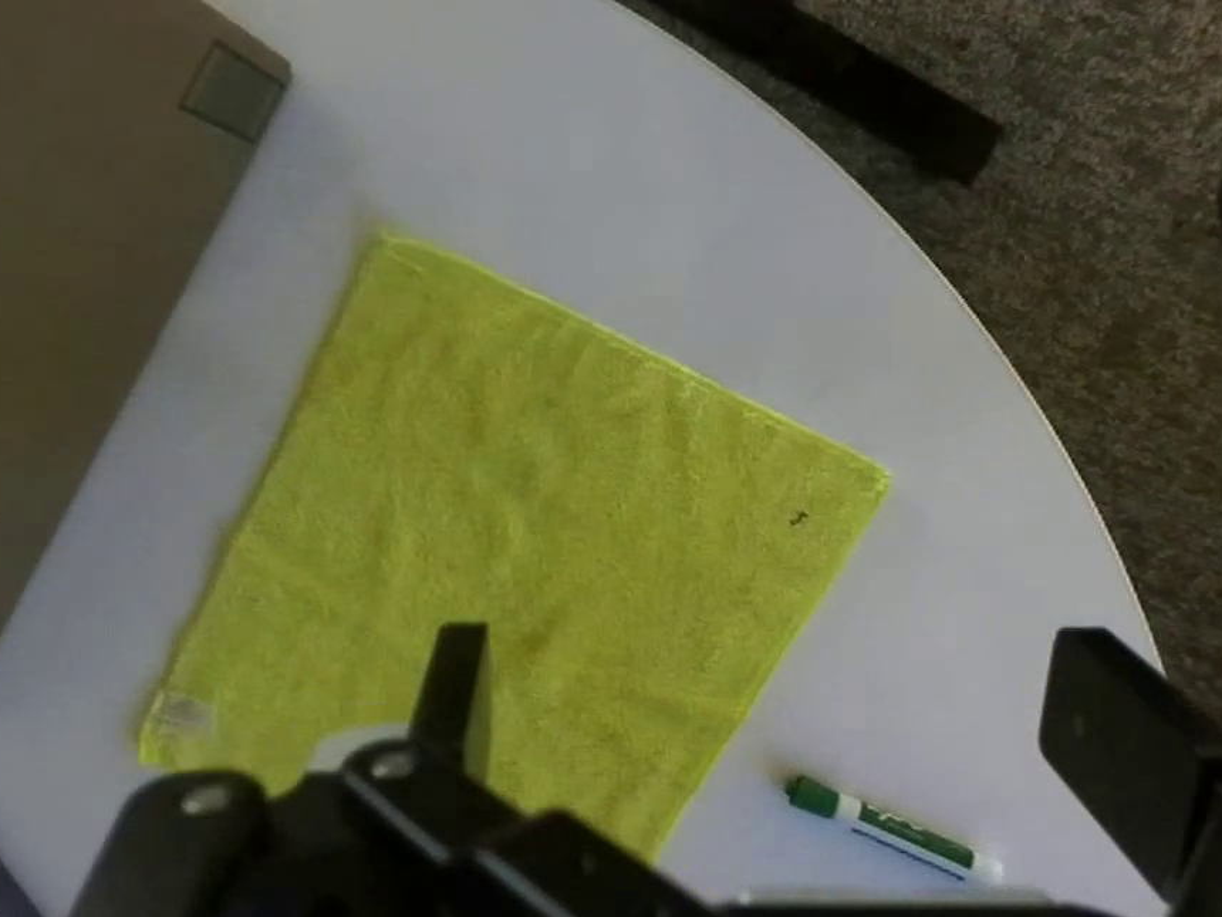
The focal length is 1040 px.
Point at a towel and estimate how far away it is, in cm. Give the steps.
Position in the image: (570, 513)
Opposite edges: (257, 487), (742, 721)
Apparent span = √((742 - 257)² + (721 - 487)²) = 538 px
Physical span ≈ 31.6 cm
Distance from the camera = focal length × physical span / apparent span = 1040 × 31.6 / 538 = 61.1 cm
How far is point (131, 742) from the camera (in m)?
0.67
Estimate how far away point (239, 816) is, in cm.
10.5
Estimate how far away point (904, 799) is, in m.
0.57
